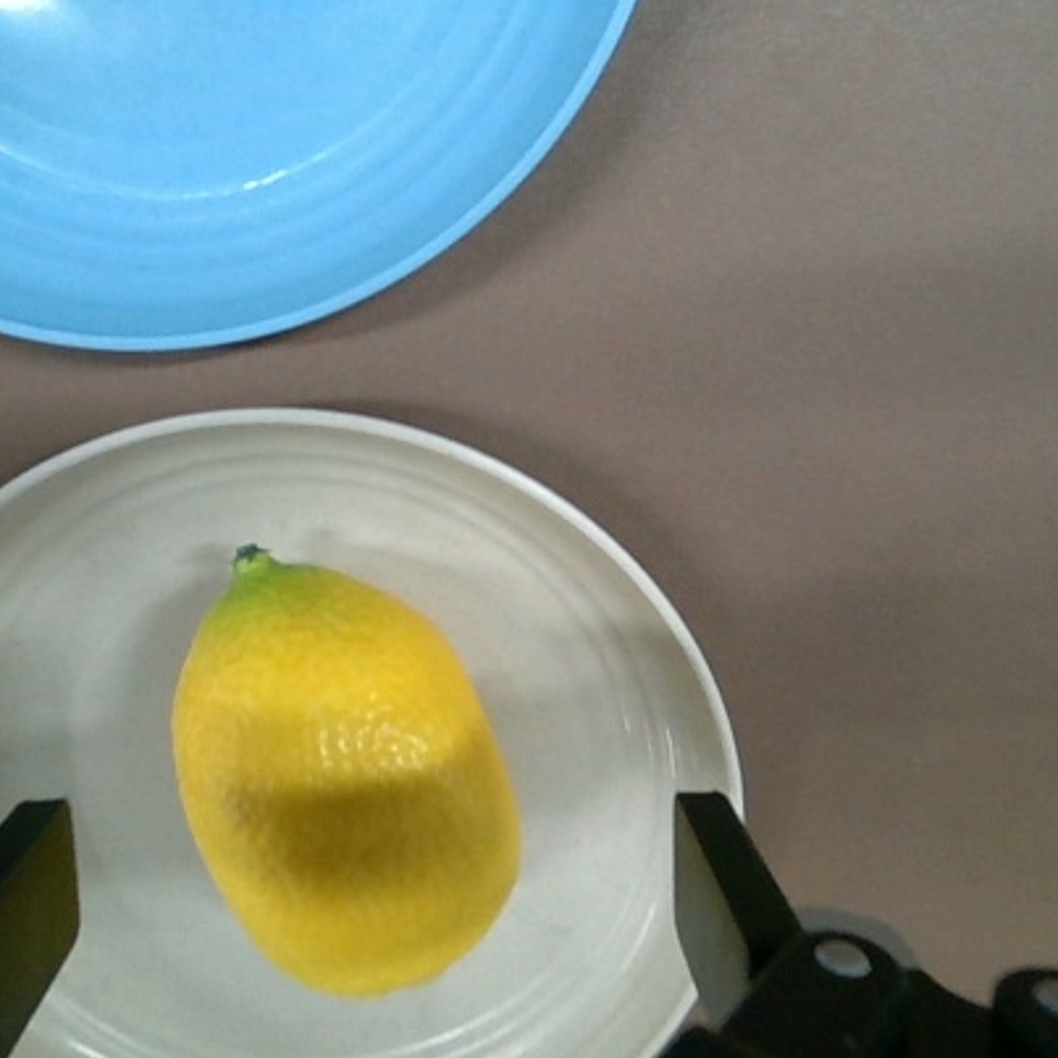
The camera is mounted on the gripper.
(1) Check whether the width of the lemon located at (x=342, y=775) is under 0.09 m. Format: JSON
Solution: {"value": true}
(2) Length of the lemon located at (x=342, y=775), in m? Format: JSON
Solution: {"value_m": 0.085}
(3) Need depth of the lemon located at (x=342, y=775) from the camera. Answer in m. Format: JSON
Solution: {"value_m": 0.173}
